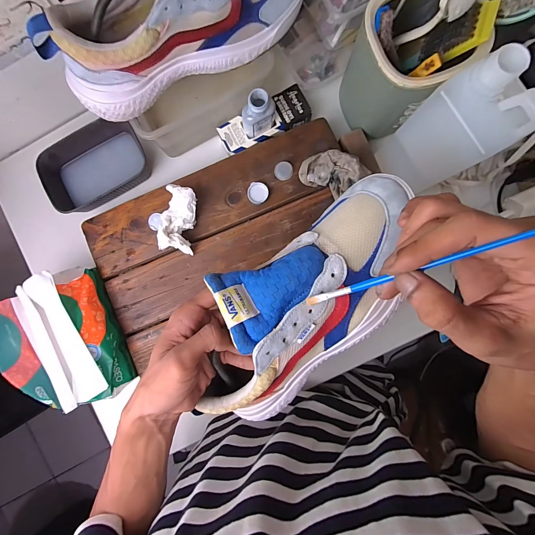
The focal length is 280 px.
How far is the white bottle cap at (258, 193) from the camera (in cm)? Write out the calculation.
Edge pixels: (258, 182), (258, 205)
Physical size: about 3.4 cm
Size in the image = 205 - 182 = 23 px
Distance = focal length * physical size / size in the image = 280 * 3.4 / 23 = 41.4 cm
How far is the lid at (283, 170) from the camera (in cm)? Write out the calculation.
Edge pixels: (283, 161), (283, 181)
Physical size: about 3.0 cm
Size in the image = 181 - 161 = 20 px
Distance = focal length * physical size / size in the image = 280 * 3.0 / 20 = 42.0 cm
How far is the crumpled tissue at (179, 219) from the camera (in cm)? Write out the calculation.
Edge pixels: (179, 185), (174, 248)
Physical size: about 9.3 cm
Size in the image = sqrt((179 - 174)^2 + (248 - 185)^2) = 63 px
Distance = focal length * physical size / size in the image = 280 * 9.3 / 63 = 41.3 cm
